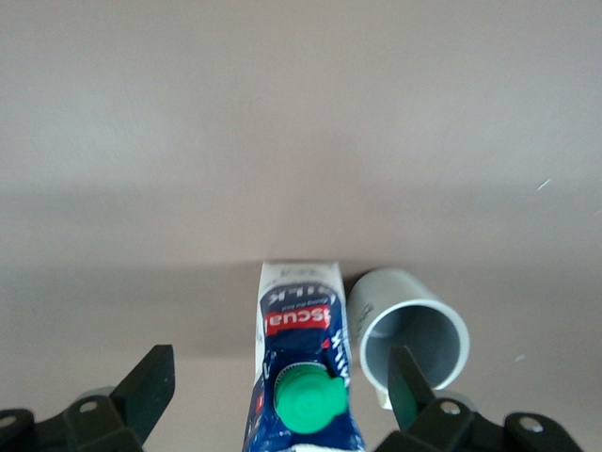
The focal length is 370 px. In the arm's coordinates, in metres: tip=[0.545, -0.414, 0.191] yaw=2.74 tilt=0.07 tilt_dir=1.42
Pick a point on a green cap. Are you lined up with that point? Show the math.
Green cap: at (310, 397)
Where the gripper would land: (283, 339)
Offset right in the image ≈ 0.013 m
Offset up in the image ≈ -0.018 m
Image right, in the arm's axes = (cos(yaw), sin(yaw)) = (cos(2.74), sin(2.74)) = (-0.920, 0.391)
Image up, in the arm's axes = (-sin(yaw), cos(yaw)) = (-0.391, -0.920)
Move = offset right * image right + offset up * image up = 0.013 * (-0.920, 0.391) + (-0.018) * (-0.391, -0.920) = (-0.005, 0.022) m
New position = tip + move = (0.545, -0.414) + (-0.005, 0.022) = (0.540, -0.392) m
Length of the move = sqrt((-0.005)^2 + 0.022^2) = 0.023 m
Lined up (within 0.02 m)? 0.023 >= 0.02, so no
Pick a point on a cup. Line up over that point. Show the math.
Cup: at (412, 315)
Where the gripper would land: (283, 339)
Offset right in the image ≈ 0.118 m
Offset up in the image ≈ -0.053 m, ignoring height (the point only appears above the landing spot because of the viewpoint)
Image right, in the arm's axes = (cos(yaw), sin(yaw)) = (cos(2.74), sin(2.74)) = (-0.920, 0.391)
Image up, in the arm's axes = (-sin(yaw), cos(yaw)) = (-0.391, -0.920)
Move = offset right * image right + offset up * image up = 0.118 * (-0.920, 0.391) + (-0.053) * (-0.391, -0.920) = (-0.088, 0.095) m
New position = tip + move = (0.545, -0.414) + (-0.088, 0.095) = (0.457, -0.319) m
Length of the move = sqrt((-0.088)^2 + 0.095^2) = 0.129 m
Lined up to begin with (within 0.02 m)? 0.129 >= 0.02, so no
